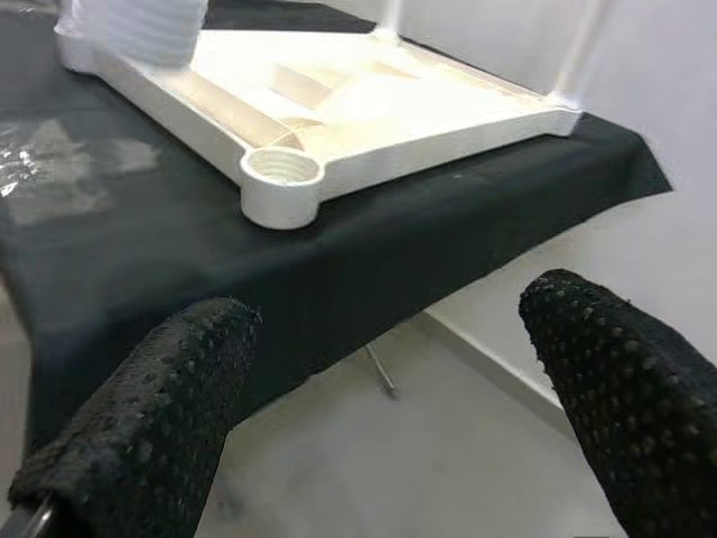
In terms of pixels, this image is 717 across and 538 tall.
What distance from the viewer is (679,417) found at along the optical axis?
0.061 m

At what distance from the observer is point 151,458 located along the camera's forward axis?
2.32 inches

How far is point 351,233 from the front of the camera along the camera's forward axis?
0.327 meters

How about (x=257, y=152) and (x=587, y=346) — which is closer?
(x=587, y=346)

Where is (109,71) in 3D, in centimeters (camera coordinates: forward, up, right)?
(44.3, 19.0, -24.5)

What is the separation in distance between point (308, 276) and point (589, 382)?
22.8 cm

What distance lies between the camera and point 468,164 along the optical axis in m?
0.470

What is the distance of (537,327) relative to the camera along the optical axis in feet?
0.313

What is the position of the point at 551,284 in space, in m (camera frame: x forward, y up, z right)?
(0.092, -0.003, 0.038)

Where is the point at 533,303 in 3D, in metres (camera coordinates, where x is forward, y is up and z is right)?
(0.097, -0.008, 0.037)

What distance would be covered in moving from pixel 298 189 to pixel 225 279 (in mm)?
76

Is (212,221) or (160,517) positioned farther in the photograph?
(212,221)

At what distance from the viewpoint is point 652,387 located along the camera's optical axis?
6.5 centimetres

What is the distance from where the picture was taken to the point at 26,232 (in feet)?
0.871

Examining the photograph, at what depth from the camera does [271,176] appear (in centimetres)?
32.1

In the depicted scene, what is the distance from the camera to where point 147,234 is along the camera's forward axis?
0.287 m

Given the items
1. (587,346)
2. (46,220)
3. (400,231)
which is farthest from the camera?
(400,231)

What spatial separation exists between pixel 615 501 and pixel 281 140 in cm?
32.1

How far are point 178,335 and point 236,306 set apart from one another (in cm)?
2.0

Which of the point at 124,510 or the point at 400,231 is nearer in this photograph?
the point at 124,510

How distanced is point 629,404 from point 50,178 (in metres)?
0.365

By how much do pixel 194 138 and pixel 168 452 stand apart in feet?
1.142

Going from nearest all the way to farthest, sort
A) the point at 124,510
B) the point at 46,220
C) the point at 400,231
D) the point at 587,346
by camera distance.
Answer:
the point at 124,510 → the point at 587,346 → the point at 46,220 → the point at 400,231
